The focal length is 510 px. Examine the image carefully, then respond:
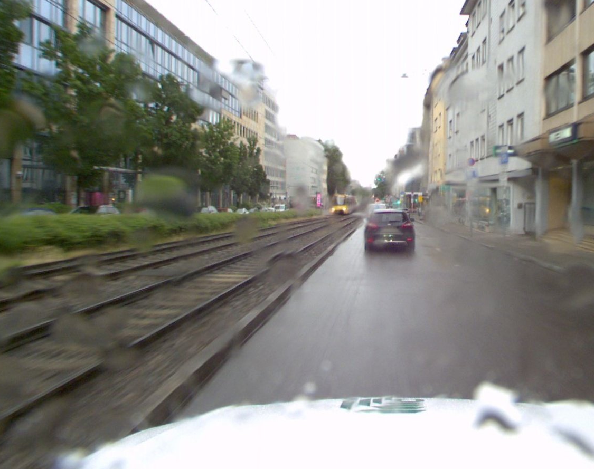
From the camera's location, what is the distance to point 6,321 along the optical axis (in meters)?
7.44

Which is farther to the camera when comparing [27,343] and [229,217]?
[229,217]

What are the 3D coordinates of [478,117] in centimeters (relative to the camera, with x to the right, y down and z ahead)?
(1130, -715, 2992)

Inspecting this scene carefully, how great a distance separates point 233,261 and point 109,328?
761 cm

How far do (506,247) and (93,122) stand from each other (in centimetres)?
2633

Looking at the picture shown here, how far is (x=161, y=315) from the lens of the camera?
8.05 metres

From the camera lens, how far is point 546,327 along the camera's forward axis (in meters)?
6.14

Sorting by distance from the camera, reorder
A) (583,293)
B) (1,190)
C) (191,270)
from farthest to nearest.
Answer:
(1,190)
(191,270)
(583,293)

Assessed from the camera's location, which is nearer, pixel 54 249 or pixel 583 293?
pixel 583 293

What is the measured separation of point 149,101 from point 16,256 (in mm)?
29195

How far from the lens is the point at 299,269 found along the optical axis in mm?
12270

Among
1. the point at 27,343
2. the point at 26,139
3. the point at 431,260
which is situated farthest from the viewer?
the point at 26,139

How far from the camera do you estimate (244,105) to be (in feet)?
255

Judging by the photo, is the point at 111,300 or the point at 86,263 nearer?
the point at 111,300

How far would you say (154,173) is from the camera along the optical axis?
41014mm

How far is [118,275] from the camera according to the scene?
1170 centimetres

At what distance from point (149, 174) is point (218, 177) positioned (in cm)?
1192

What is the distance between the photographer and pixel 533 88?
19070 mm

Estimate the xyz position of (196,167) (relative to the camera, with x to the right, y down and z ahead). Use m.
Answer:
(-9.45, -6.65, 52.33)

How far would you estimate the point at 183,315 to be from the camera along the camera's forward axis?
23.5 feet

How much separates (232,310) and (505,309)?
395 cm

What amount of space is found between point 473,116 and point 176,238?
21.0 metres

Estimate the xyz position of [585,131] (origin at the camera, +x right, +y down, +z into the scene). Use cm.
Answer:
(769, -270, 1247)
